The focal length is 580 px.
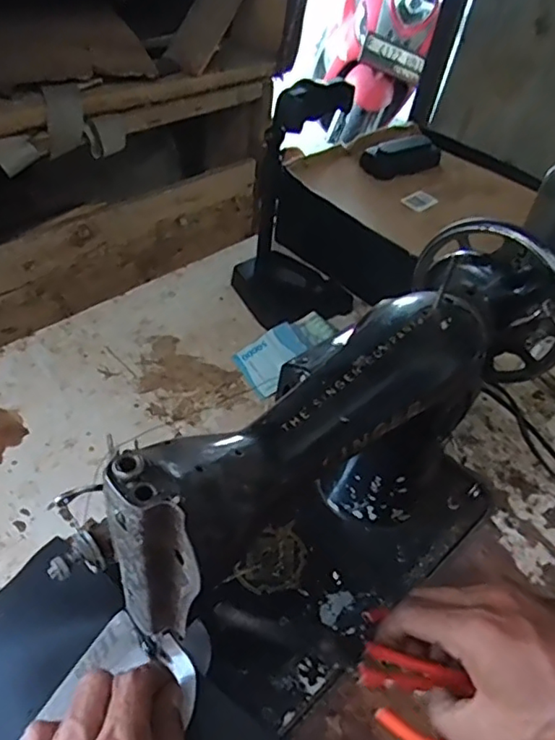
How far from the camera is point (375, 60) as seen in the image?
217.5 centimetres

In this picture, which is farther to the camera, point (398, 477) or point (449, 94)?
point (449, 94)

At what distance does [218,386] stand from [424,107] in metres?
0.636

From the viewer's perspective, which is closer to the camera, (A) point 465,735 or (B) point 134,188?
(A) point 465,735

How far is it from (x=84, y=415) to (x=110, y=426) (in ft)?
0.091

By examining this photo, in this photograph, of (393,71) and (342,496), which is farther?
(393,71)

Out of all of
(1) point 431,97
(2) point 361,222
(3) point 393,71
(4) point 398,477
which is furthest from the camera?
(3) point 393,71

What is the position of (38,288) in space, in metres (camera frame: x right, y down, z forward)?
(-0.296, -0.101, 0.717)

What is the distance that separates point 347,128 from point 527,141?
5.370 feet

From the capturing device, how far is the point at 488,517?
49.1 centimetres

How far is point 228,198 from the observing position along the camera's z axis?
86.6 cm

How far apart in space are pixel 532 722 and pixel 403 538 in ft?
0.584

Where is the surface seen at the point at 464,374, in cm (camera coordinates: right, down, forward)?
(12.7, 0.3, 39.2)

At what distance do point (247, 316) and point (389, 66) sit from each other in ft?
6.301

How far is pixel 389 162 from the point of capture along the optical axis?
0.730m

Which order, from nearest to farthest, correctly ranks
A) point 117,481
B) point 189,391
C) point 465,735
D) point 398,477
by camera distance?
point 117,481
point 465,735
point 398,477
point 189,391

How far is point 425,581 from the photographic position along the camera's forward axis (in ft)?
1.468

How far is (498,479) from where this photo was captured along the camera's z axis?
0.517 metres

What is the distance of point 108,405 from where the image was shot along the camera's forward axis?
530 millimetres

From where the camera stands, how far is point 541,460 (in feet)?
1.693

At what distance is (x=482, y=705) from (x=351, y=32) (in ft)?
7.969

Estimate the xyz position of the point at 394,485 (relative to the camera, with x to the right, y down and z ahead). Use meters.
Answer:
(0.091, 0.090, 0.450)

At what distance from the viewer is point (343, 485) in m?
0.471
